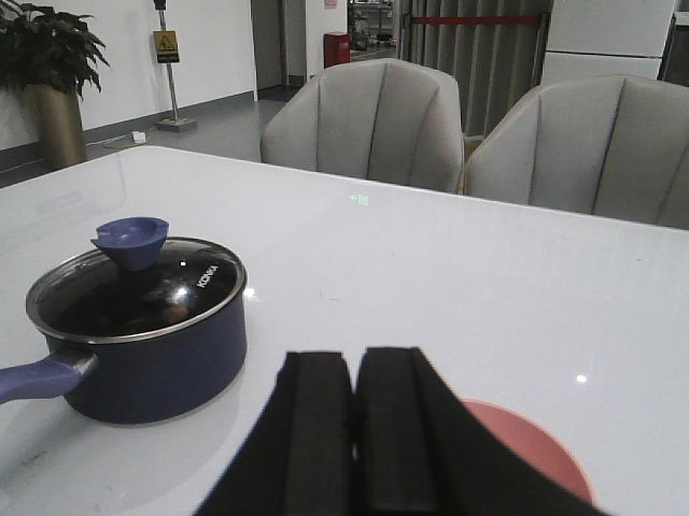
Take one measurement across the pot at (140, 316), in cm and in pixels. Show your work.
Actual span ~ 16.7 cm
Edge pixels: (112, 421), (149, 217)
Span in the image = sqrt((149 - 112)**2 + (421 - 217)**2) = 207 px
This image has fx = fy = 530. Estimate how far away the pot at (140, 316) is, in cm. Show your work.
Depth = focal length * actual span / span in the image = 530 * 16.7 / 207 = 42.8 cm
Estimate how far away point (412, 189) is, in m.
0.925
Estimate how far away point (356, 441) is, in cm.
9.6
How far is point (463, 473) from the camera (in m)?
0.071
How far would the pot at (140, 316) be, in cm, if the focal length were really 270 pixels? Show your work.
Depth = focal length * actual span / span in the image = 270 * 16.7 / 207 = 21.8 cm
